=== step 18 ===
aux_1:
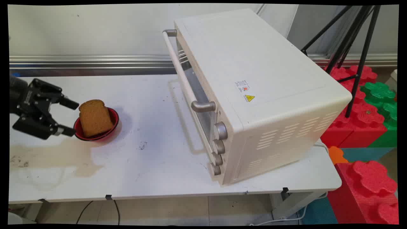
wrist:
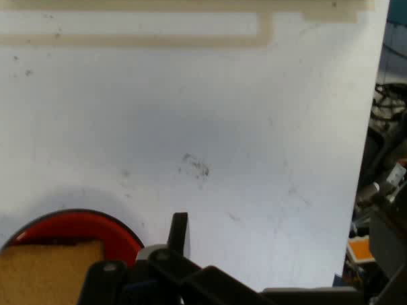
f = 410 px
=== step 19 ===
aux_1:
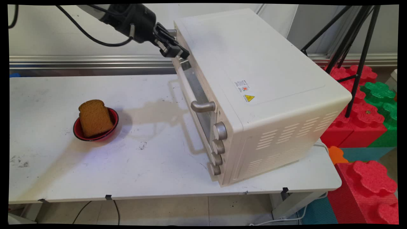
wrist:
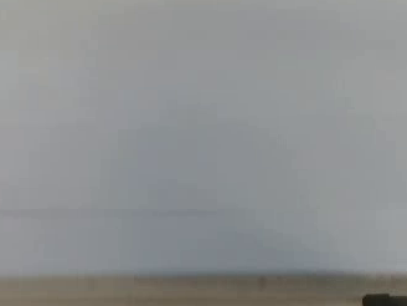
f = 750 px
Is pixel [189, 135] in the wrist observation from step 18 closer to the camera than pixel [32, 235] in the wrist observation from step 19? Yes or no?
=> no
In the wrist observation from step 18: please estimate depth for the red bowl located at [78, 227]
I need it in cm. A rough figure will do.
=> 40
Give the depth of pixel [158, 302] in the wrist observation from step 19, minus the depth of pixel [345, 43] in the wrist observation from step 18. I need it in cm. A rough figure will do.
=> -24
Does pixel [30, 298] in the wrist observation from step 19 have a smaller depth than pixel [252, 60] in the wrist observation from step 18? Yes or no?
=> yes
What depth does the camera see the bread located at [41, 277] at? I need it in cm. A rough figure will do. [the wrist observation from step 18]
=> 38
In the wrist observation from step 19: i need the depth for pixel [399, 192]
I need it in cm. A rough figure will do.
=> 24
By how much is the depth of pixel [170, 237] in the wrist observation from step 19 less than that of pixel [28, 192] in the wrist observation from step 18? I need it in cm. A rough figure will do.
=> 19
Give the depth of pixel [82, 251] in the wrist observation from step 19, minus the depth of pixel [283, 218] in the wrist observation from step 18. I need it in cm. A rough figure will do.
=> -18
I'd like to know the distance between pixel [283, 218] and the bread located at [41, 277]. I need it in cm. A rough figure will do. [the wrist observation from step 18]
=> 24
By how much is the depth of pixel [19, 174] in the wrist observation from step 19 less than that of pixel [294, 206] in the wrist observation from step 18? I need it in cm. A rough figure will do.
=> 17
